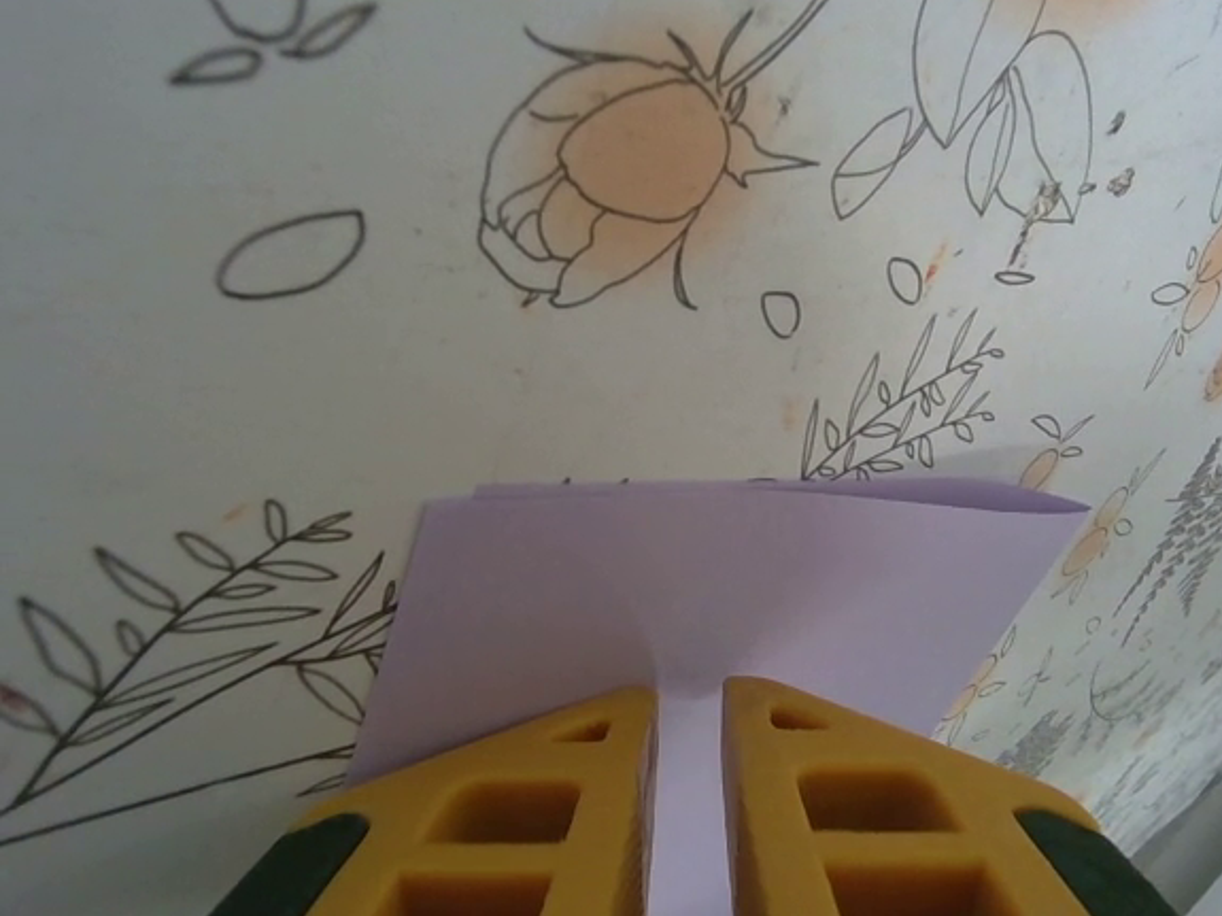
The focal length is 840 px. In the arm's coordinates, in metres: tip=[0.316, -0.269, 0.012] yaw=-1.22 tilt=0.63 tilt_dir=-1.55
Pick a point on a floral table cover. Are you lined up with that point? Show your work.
Floral table cover: at (534, 156)
Where the gripper would land, going straight down: (678, 709)
Gap right in the image ≈ -0.008 m
Gap up in the image ≈ 0.065 m
Image right, in the arm's axes = (cos(yaw), sin(yaw)) = (cos(-1.22), sin(-1.22)) = (0.344, -0.939)
Image up, in the arm's axes = (-sin(yaw), cos(yaw)) = (0.939, 0.344)
Move = gap right × image right + gap up × image up = -0.008 × (0.344, -0.939) + 0.065 × (0.939, 0.344) = (0.058, 0.030) m
Goal = tip + move = (0.316, -0.269) + (0.058, 0.030) = (0.374, -0.239) m
Length of the move = √(0.058² + 0.030²) = 0.065 m
Lined up (within 0.02 m)? 0.065 ≥ 0.02, so no
